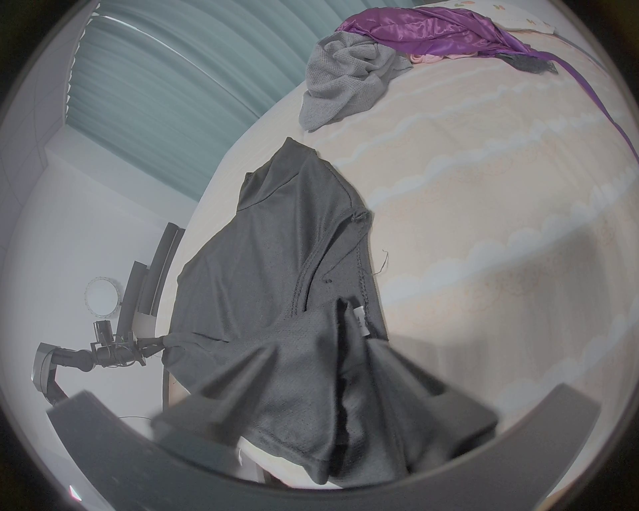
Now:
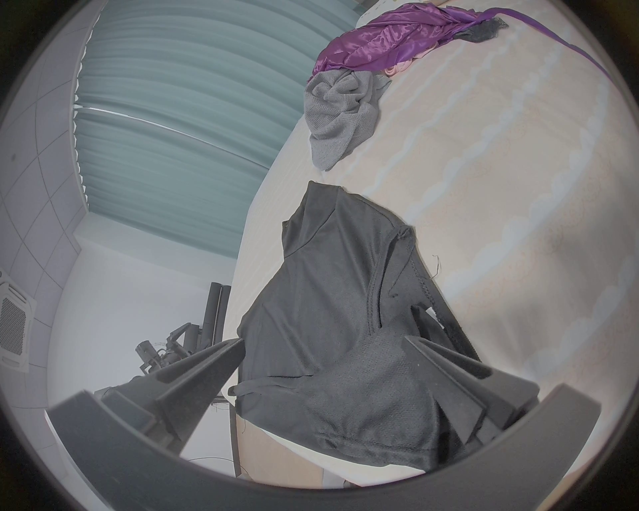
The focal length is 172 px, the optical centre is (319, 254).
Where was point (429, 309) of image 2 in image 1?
[360, 308]
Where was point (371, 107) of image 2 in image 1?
[379, 81]
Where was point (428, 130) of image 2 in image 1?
[428, 120]
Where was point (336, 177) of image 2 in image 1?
[315, 140]
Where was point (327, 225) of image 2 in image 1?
[287, 187]
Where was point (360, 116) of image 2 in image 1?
[363, 85]
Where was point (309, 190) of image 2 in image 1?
[283, 146]
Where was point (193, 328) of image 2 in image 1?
[141, 267]
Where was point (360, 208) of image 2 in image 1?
[324, 176]
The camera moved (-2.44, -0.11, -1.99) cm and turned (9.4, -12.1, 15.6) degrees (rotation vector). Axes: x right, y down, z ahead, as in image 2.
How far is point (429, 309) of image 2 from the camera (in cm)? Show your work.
In image 1: (360, 308)
Lens distortion: too large to triangulate
Depth ≈ 11.1 cm
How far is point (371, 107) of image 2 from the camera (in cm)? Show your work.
In image 1: (379, 81)
Lens distortion: too large to triangulate
Depth ≈ 22.1 cm
